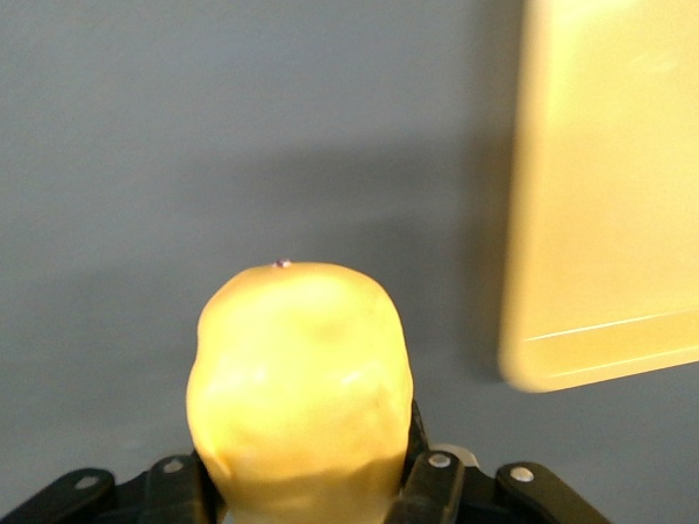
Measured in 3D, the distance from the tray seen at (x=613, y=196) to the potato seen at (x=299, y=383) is 24.6 centimeters.
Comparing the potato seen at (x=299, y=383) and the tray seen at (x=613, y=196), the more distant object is the tray.
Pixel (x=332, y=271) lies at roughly 13.6 centimeters from the camera.
